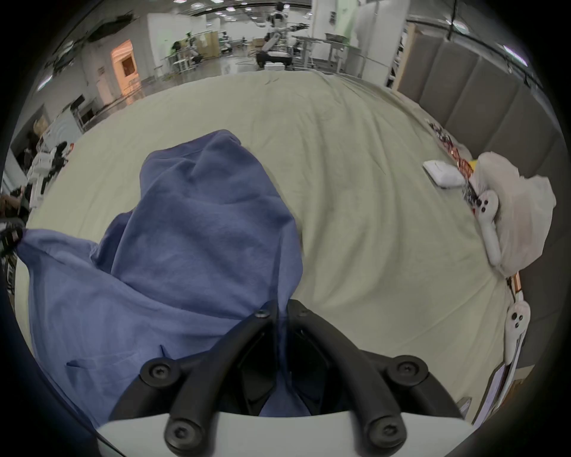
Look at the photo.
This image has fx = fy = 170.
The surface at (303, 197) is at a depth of 6 inches.
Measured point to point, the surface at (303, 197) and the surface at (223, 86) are 17 inches apart.
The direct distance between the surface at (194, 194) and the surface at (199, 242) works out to 2 inches.
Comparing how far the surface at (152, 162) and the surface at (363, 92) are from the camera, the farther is the surface at (363, 92).
